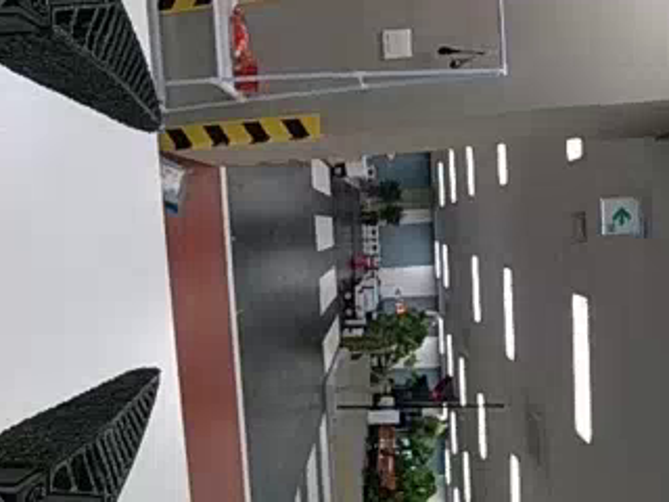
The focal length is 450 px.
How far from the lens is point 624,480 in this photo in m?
3.281

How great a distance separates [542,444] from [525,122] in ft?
14.487

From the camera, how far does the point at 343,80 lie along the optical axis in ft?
6.581

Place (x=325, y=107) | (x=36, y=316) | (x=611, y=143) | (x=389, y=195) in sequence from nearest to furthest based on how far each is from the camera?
(x=36, y=316) → (x=325, y=107) → (x=611, y=143) → (x=389, y=195)

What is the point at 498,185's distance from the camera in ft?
21.708

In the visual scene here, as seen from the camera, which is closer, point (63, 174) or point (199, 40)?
point (63, 174)

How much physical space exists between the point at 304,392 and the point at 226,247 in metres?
2.777

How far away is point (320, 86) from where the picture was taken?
6.640 ft

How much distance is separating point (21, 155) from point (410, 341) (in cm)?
932.9

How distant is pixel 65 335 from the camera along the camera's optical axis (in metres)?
0.402

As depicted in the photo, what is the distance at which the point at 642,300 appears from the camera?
2.908 metres

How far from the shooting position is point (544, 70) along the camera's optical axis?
191.4 cm

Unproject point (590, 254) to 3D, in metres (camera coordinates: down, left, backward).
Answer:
(0.026, -2.106, -3.673)

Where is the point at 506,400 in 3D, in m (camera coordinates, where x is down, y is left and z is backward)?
(2.271, -2.619, -6.819)

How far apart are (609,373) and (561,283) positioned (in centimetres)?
113.8

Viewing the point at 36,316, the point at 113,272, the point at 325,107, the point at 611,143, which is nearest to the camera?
the point at 36,316

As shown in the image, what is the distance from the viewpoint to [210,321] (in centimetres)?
288.6

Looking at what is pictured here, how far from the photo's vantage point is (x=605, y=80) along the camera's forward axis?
188.4cm

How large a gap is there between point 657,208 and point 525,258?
2854 mm

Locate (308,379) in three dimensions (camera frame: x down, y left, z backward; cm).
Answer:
(161.4, 32.6, -569.6)

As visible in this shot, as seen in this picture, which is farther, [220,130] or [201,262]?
[201,262]

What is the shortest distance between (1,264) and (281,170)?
4.695 metres

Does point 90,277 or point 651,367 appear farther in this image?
point 651,367
